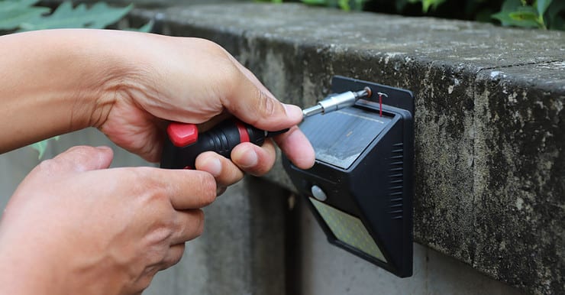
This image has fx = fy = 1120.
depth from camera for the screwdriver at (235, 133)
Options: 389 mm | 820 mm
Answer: 820 mm
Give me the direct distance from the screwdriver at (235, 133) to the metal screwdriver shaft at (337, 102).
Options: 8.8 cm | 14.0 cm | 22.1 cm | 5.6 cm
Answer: 8.8 cm
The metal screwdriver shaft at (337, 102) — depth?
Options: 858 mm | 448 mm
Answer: 858 mm
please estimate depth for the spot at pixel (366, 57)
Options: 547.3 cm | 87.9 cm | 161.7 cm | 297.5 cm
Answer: 87.9 cm
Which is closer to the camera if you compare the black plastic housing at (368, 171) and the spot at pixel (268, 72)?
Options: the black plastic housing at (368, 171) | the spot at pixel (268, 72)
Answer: the black plastic housing at (368, 171)
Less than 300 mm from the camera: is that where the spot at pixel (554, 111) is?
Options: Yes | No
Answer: No
